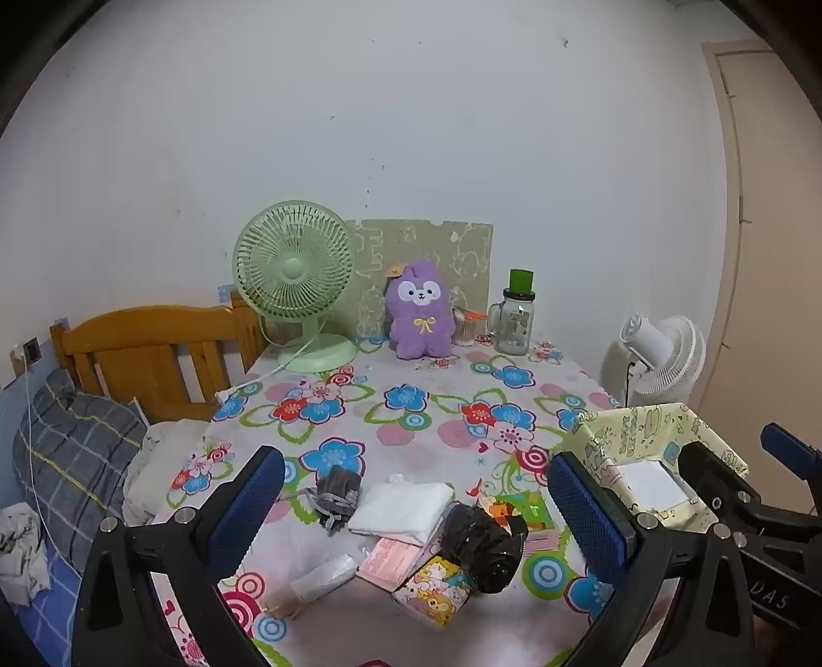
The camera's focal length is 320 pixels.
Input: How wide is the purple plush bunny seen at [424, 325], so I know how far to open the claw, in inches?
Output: 5.0 inches
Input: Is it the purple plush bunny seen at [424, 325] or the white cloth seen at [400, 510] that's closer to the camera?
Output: the white cloth
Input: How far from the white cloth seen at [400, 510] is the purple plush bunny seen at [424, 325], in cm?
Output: 43.2 centimetres
